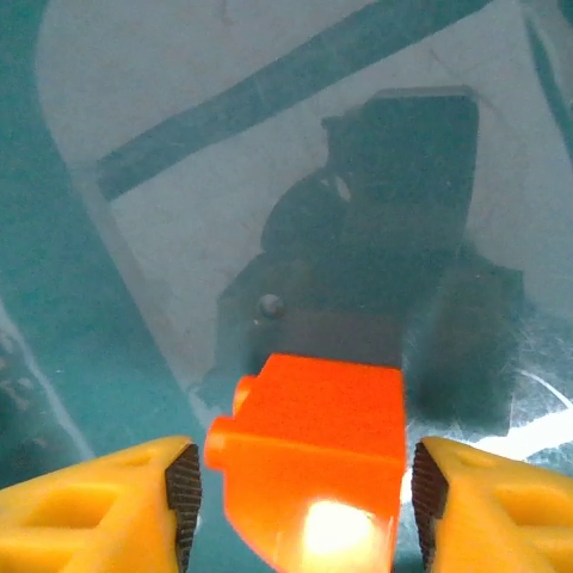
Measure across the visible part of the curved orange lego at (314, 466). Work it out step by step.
Actual span: about 3.1 cm
Edge pixels: (204, 453), (401, 477)
Apparent span = sqrt((401 - 204)^2 + (477 - 453)^2) = 198 px
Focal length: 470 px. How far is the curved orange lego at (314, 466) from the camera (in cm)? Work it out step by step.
Depth = focal length * actual span / apparent span = 470 * 3.1 / 198 = 7.4 cm
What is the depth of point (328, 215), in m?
0.094
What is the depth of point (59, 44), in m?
0.094
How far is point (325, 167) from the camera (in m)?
0.092
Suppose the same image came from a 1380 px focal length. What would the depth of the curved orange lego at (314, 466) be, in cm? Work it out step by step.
Depth = focal length * actual span / apparent span = 1380 * 3.1 / 198 = 21.6 cm
